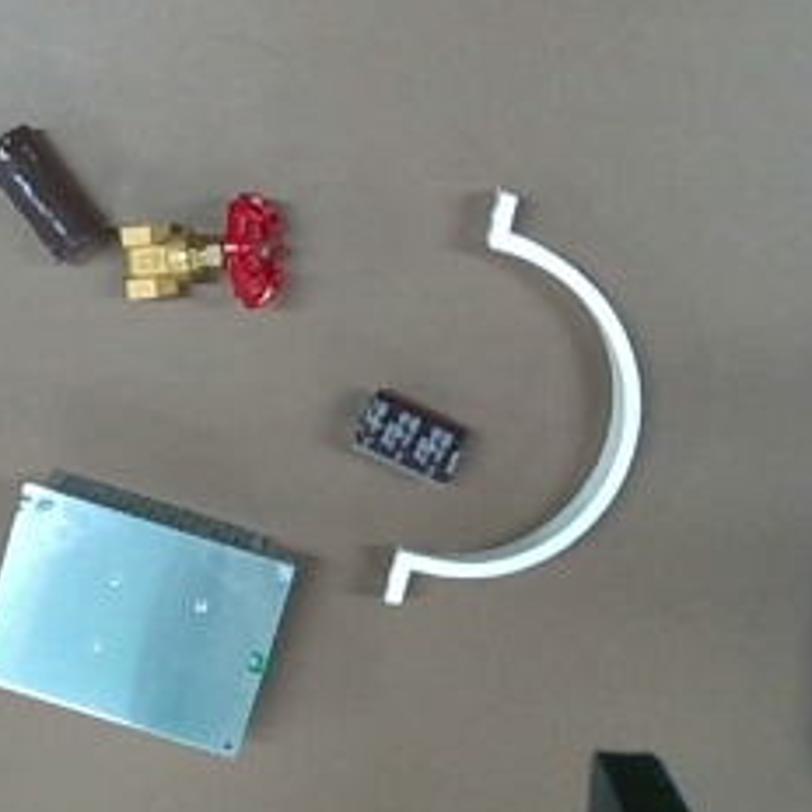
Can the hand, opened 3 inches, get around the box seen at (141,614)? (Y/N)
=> N.
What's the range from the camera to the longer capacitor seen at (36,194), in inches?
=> 24.3 inches.
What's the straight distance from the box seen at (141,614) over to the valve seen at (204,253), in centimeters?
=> 16.8 centimeters.
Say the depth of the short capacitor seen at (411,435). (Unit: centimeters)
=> 62.4 centimeters.
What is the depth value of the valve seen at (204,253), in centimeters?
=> 62.3 centimeters.
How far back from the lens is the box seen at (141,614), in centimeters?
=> 62.4 centimeters.
